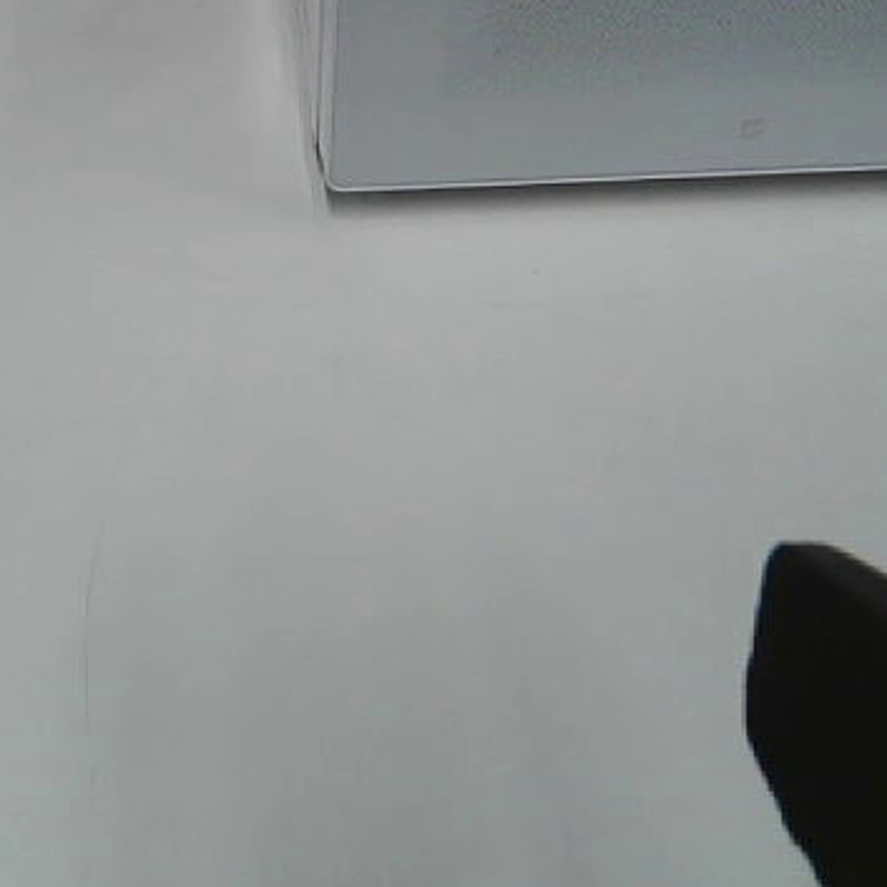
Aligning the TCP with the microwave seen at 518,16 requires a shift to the right.
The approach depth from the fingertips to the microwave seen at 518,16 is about 38.9 centimetres.
